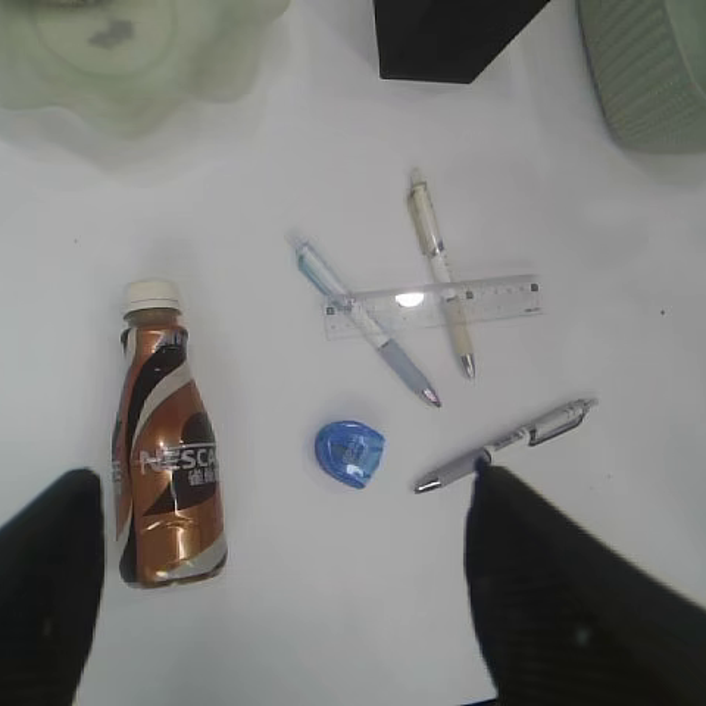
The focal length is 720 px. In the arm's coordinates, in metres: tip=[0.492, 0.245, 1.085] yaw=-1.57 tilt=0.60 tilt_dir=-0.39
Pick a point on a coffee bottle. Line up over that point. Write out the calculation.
Coffee bottle: pixel (165, 443)
Going straight down, the gripper lands at: (148, 480)
Offset right in the picture ~ 0.008 m
Offset up in the picture ~ 0.019 m
Picture right, in the arm's axes = (cos(yaw), sin(yaw)) = (cos(-1.57), sin(-1.57)) = (0.001, -1.000)
Picture up, in the arm's axes = (-sin(yaw), cos(yaw)) = (1.000, 0.001)
Move = offset right * picture right + offset up * picture up = 0.008 * (0.001, -1.000) + 0.019 * (1.000, 0.001) = (0.019, -0.008) m
Target = tip + move = (0.492, 0.245) + (0.019, -0.008) = (0.511, 0.237) m
Length of the move = sqrt(0.019**2 + (-0.008)**2) = 0.021 m
Lined up before the move (within 0.02 m)? 0.021 >= 0.02, so no
